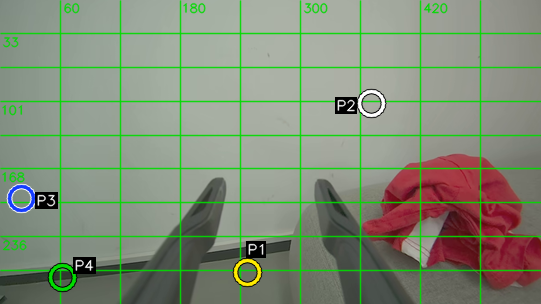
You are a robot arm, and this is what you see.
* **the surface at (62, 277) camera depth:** 697 mm
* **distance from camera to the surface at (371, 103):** 603 mm
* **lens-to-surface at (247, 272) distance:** 674 mm
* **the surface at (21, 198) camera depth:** 615 mm
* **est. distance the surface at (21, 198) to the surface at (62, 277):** 292 mm
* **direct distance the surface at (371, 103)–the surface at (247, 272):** 607 mm
